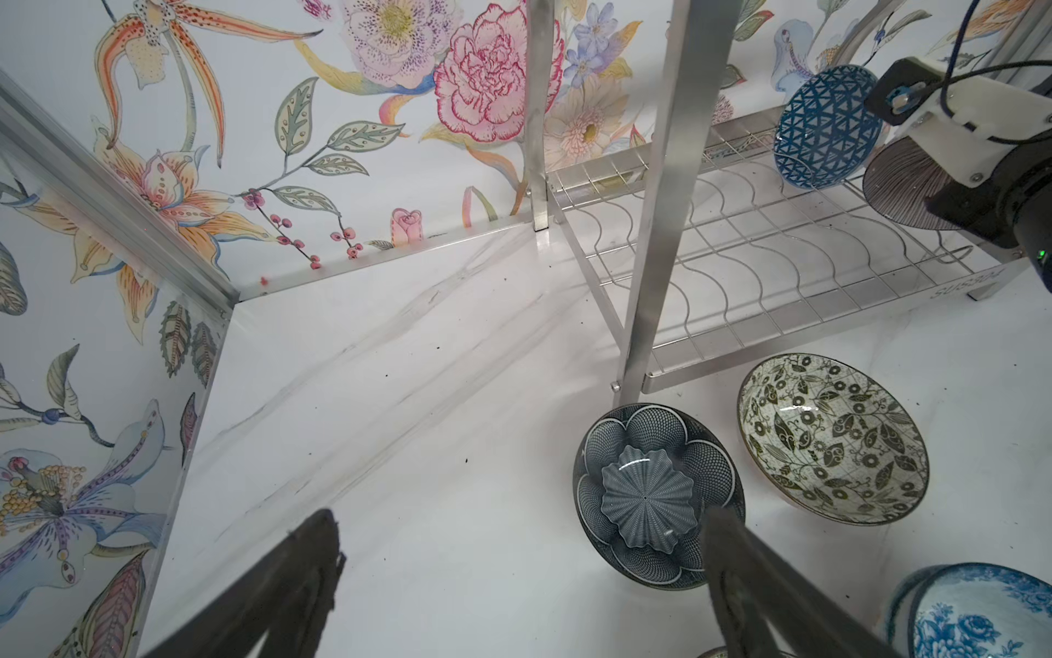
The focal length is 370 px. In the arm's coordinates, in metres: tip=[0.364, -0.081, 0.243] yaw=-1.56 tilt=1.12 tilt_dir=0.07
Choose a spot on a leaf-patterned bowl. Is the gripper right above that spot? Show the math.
Leaf-patterned bowl: at (830, 437)
Spot straight below the gripper: (557, 591)
Offset right in the image ≈ 0.232 m
Offset up in the image ≈ 0.092 m
Image right, in the arm's axes = (cos(yaw), sin(yaw)) = (cos(-1.56), sin(-1.56)) = (0.011, -1.000)
Image up, in the arm's axes = (-sin(yaw), cos(yaw)) = (1.000, 0.011)
Move = offset right * image right + offset up * image up = 0.232 * (0.011, -1.000) + 0.092 * (1.000, 0.011) = (0.095, -0.231) m
New position = tip + move = (0.364, -0.081) + (0.095, -0.231) = (0.459, -0.312) m
Distance to move = sqrt(0.095^2 + (-0.231)^2) = 0.250 m
Lined up (within 0.02 m)? 0.250 >= 0.02, so no
